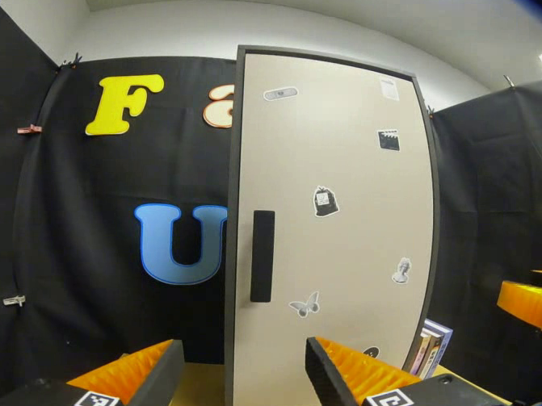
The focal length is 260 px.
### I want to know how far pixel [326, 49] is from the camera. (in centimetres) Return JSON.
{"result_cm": 94.0}

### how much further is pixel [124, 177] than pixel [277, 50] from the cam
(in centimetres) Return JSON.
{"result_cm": 32.0}

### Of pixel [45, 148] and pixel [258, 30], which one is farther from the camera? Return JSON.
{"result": "pixel [258, 30]"}

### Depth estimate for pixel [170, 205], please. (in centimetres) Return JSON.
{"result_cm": 71.9}

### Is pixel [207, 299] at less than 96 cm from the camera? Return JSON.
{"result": true}

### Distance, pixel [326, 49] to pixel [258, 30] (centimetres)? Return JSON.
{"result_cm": 32.2}

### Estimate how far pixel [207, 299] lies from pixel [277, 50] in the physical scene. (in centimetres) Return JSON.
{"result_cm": 74.2}

